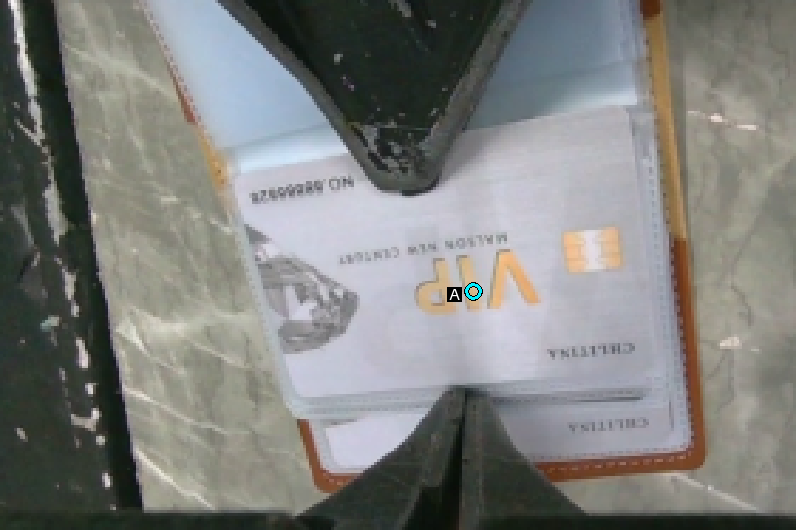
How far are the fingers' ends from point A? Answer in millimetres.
28
